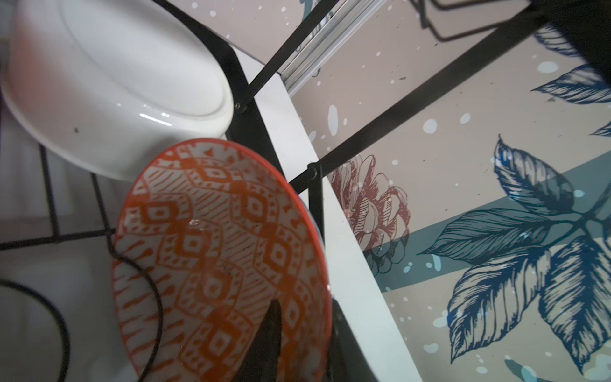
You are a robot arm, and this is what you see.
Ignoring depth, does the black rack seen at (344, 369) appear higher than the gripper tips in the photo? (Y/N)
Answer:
N.
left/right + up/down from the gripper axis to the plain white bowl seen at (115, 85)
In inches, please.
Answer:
You'd move 3.3 in left and 3.3 in up.
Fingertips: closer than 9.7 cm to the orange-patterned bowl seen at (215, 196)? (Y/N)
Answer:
Y.
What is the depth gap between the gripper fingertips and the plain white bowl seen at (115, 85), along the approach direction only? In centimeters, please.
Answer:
About 4.6 cm.
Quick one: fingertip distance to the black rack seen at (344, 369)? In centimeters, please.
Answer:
3.7 cm, roughly.
